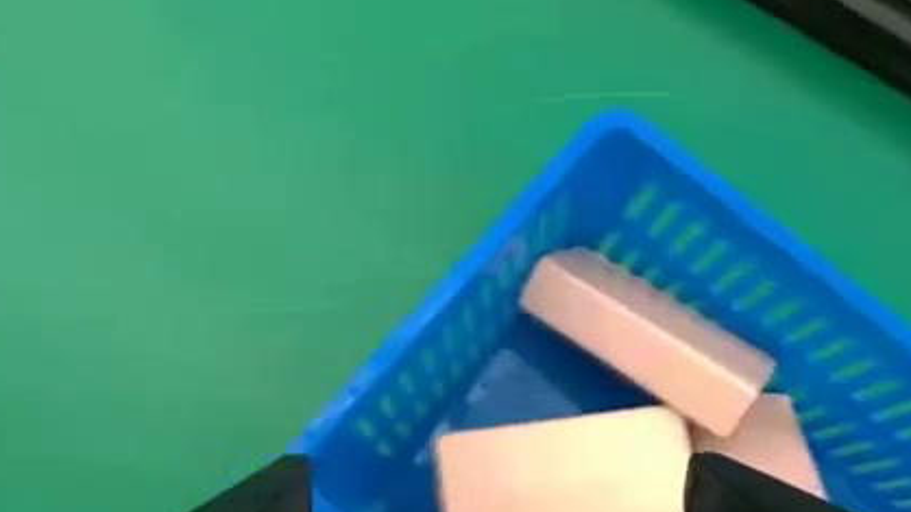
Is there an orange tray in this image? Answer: No
is there a blue tray here Answer: Yes
